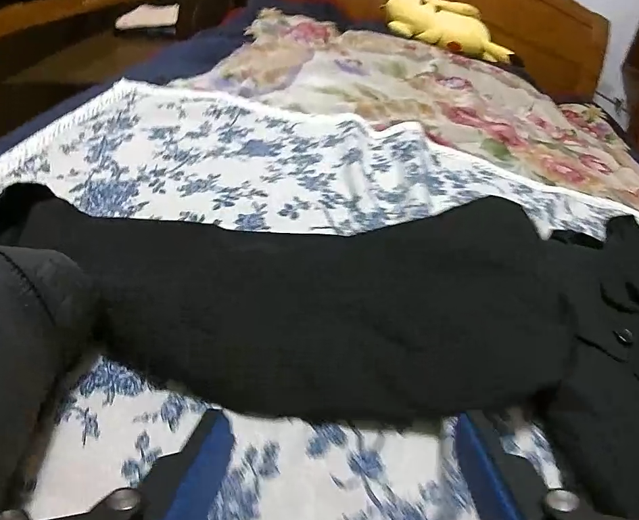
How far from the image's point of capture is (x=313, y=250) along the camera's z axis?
26.9 cm

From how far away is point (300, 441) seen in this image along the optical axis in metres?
0.183

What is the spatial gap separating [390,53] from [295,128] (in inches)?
31.76

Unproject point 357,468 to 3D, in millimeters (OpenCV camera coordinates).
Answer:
(17, 96, 176)

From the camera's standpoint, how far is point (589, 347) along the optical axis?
0.829 ft

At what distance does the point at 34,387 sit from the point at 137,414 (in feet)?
0.179

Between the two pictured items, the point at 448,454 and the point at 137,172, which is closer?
the point at 448,454

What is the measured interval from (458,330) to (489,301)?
29 mm

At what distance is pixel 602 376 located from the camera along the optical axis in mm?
231

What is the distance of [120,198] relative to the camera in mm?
312

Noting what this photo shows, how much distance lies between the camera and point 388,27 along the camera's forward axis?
1.265 m

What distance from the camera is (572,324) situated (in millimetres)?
256

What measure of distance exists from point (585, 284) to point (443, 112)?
54.0 centimetres

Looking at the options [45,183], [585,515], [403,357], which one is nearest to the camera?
[585,515]

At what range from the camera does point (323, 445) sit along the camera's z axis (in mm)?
183

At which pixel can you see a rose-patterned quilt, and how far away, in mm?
[420, 90], 893 mm

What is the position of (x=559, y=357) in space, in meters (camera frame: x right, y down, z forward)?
(0.141, 0.053, 0.213)

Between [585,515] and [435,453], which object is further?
[435,453]
